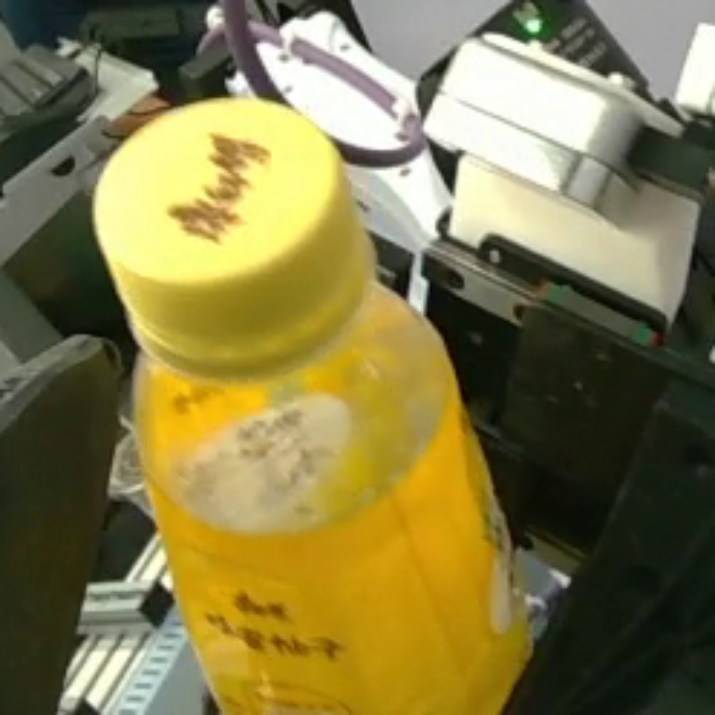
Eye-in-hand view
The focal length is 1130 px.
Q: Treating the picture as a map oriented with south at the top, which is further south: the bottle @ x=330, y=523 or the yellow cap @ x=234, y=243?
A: the yellow cap
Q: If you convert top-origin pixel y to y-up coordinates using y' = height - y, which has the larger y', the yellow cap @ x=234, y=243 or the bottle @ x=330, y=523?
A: the yellow cap
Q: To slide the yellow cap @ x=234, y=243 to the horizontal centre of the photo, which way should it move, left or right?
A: right
